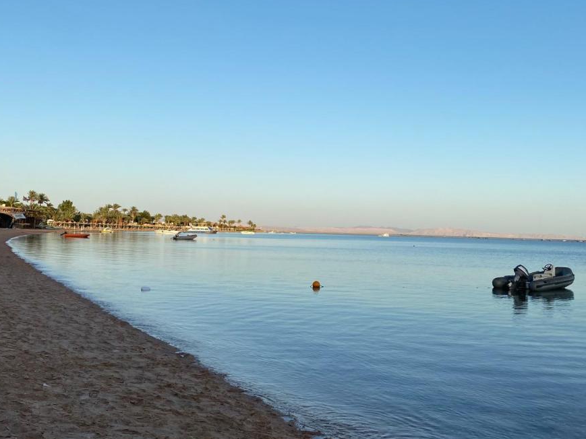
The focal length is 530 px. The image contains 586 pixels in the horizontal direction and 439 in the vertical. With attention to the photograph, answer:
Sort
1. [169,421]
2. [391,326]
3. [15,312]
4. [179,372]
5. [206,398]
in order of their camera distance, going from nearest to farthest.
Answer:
[169,421] → [206,398] → [179,372] → [15,312] → [391,326]

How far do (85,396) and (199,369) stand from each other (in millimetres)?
3834

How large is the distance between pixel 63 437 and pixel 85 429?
19.1 inches

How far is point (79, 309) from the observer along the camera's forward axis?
19.9 meters

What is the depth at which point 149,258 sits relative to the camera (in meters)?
60.8

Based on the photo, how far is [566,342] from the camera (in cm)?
1930

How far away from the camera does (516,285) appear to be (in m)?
36.4

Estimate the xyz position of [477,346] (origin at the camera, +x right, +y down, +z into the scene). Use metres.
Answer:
(6.31, 4.35, 17.71)

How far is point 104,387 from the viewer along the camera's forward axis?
975cm

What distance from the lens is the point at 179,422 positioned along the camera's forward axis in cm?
824

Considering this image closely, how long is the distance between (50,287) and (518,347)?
823 inches

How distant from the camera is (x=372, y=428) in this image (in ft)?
30.4

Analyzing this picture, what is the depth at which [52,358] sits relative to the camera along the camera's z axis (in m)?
11.5

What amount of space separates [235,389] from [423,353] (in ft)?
23.7

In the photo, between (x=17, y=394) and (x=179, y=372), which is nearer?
(x=17, y=394)

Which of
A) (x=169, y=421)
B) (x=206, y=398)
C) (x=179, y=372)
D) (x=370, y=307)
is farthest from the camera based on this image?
(x=370, y=307)

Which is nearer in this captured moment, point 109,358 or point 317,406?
point 317,406

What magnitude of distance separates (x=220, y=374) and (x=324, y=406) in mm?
2990

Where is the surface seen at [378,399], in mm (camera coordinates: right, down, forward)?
(1819, 3830, 11045)

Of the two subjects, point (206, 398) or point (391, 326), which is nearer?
point (206, 398)

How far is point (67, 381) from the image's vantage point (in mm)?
9851

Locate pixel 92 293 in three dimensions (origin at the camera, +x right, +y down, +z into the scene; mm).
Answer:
(-10261, 3811, 27353)

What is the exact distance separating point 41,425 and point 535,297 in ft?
118
